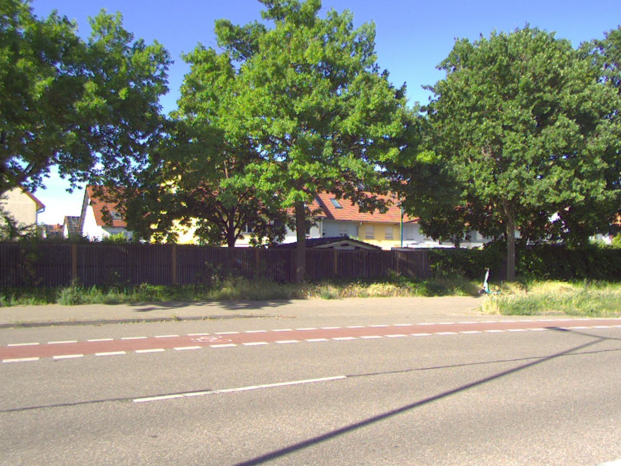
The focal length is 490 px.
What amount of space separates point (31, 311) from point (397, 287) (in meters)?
14.7

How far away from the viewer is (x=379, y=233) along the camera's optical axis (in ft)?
172

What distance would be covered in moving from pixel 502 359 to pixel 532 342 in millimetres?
2282

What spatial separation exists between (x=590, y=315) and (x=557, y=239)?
21.0 m

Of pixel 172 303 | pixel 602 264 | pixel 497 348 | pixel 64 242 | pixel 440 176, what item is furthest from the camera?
pixel 602 264

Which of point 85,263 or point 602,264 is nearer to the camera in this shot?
point 85,263

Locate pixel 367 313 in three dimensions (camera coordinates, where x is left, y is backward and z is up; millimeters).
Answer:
(-1717, -14979, -2379)

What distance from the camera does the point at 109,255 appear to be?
18901 mm

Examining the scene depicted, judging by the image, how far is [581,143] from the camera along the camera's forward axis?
22.7m

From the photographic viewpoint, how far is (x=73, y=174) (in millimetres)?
17644

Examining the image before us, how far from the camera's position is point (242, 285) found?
19.2 metres

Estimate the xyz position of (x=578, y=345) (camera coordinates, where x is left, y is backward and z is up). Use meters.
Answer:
(-4.94, -9.45, -2.01)

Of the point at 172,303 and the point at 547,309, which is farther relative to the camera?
the point at 547,309

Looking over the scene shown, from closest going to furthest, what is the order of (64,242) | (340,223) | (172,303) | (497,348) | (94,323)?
1. (497,348)
2. (94,323)
3. (172,303)
4. (64,242)
5. (340,223)

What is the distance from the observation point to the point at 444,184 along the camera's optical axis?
2070 cm

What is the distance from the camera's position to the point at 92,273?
18521 mm

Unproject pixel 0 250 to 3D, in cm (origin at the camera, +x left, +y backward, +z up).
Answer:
(1122, -1677, -60)

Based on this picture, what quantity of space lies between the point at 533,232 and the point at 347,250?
51.5ft

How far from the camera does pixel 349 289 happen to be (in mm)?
20714

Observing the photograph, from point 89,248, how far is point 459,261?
63.2ft

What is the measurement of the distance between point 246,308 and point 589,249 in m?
29.5

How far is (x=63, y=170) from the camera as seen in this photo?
1675 centimetres

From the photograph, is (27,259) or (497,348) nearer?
(497,348)
